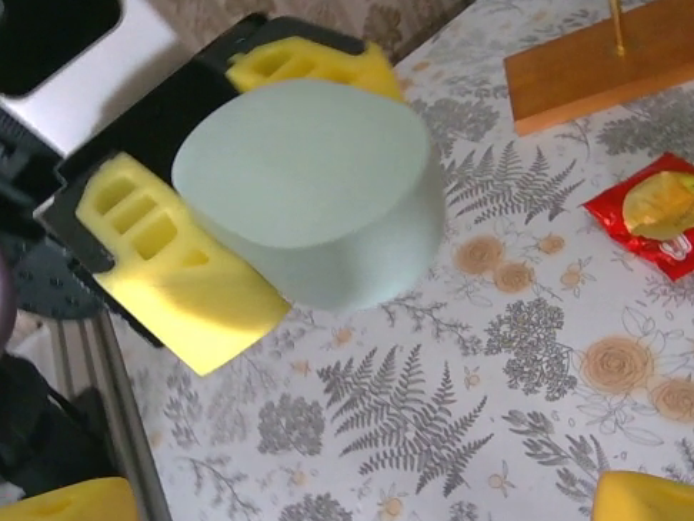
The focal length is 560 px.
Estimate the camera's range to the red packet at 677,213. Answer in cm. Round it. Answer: Depth: 37 cm.
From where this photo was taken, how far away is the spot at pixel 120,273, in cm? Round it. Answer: It's 12 cm away.
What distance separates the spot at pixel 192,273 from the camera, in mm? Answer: 109 mm.
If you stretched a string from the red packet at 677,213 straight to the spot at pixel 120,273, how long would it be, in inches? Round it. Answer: It comes to 15 in.
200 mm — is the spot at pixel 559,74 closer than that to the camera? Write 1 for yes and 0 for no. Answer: 0
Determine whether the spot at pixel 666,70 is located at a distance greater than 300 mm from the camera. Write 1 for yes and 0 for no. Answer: 1
